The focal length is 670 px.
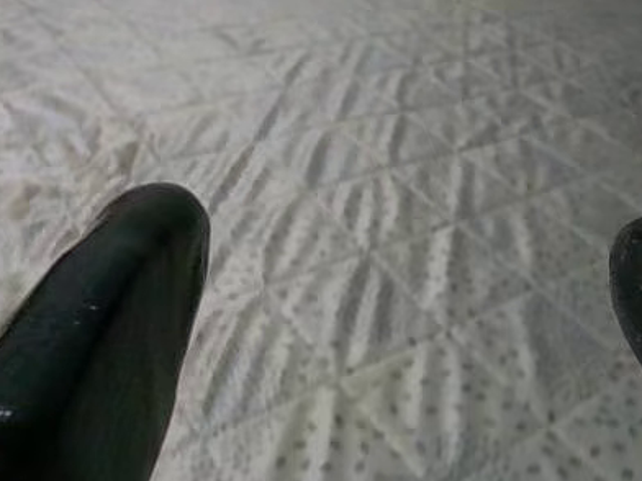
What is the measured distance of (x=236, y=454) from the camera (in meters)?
0.417

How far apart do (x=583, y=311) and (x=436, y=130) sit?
0.289m

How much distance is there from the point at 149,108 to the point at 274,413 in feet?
1.358

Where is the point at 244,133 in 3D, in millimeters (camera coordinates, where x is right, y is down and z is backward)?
(-80, -114, -702)

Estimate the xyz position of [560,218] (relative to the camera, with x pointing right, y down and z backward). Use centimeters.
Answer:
(23.3, -2.2, -62.9)

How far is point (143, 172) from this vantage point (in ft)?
2.081

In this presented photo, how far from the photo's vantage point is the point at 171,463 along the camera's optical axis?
1.345 ft

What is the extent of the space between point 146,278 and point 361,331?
42.8 centimetres

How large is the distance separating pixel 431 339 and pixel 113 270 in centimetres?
44.1

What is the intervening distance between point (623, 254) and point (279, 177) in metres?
0.557

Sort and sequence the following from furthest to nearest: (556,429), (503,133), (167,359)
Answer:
1. (503,133)
2. (556,429)
3. (167,359)

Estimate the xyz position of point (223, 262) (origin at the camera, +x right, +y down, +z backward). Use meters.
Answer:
(-0.078, 0.017, -0.547)

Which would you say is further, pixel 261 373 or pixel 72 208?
pixel 72 208

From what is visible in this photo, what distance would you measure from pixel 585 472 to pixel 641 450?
4.7 cm

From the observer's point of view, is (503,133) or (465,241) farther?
(503,133)

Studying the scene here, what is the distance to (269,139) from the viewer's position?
2.285 ft

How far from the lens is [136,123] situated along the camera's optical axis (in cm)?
70.2

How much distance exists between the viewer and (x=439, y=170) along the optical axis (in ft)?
2.212

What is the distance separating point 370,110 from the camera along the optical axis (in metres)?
0.761

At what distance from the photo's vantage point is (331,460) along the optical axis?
0.416 meters

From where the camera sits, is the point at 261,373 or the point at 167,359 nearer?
the point at 167,359

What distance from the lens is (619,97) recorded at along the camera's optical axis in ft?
2.789

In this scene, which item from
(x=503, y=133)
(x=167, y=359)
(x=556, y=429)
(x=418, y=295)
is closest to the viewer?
(x=167, y=359)
